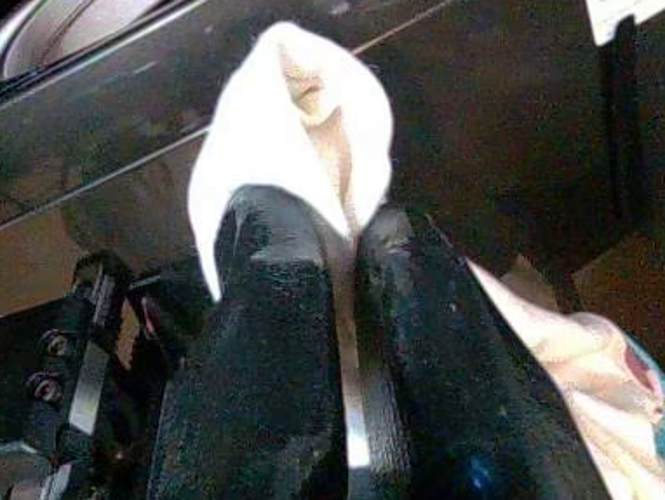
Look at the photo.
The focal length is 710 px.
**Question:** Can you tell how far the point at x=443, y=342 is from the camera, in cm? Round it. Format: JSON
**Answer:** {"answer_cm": 7}

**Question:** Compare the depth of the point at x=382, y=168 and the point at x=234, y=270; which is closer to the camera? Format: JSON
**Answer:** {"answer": "point at x=234, y=270"}

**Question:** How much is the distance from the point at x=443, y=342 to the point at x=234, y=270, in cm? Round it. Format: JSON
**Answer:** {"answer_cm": 2}

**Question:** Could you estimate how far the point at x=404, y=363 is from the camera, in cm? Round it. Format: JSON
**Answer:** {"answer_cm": 7}

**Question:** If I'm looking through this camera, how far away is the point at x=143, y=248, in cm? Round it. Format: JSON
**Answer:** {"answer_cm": 33}

